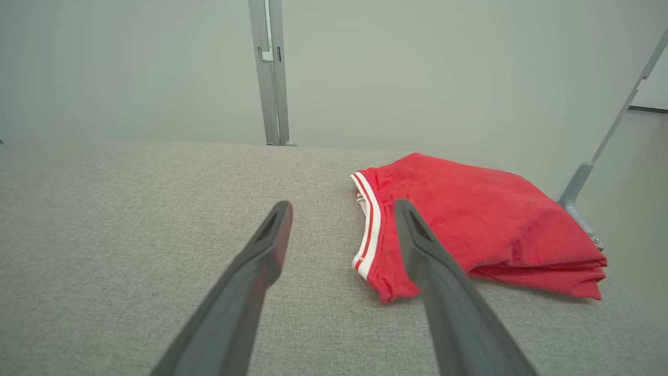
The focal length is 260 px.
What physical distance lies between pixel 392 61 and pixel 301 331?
0.623 m

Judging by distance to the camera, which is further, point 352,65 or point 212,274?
point 352,65

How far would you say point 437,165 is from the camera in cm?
30.2

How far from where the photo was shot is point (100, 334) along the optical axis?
186 millimetres

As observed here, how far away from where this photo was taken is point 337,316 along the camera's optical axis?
0.210 meters

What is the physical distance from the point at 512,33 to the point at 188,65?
787mm

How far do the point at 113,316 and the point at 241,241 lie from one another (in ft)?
0.381

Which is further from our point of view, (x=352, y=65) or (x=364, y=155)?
(x=352, y=65)

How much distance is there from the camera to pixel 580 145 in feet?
2.458

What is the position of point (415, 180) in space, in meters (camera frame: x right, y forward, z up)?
(0.093, 0.284, 0.007)

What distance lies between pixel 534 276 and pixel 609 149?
890 millimetres

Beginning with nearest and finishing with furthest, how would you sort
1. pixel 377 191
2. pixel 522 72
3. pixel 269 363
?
pixel 269 363 < pixel 377 191 < pixel 522 72

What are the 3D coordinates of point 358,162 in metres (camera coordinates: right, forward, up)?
(0.043, 0.410, 0.040)

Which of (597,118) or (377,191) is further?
(597,118)

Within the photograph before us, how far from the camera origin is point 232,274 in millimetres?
73

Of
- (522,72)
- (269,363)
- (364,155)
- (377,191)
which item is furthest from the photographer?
(522,72)

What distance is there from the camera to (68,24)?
1.906 feet

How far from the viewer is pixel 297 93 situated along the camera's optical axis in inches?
26.04

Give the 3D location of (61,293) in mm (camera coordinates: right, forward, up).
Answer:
(-236, 210, -93)

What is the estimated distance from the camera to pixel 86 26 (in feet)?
1.915

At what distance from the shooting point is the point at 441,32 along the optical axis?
588 millimetres

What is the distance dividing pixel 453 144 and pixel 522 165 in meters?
0.255

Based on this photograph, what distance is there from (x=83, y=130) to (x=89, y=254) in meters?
0.717
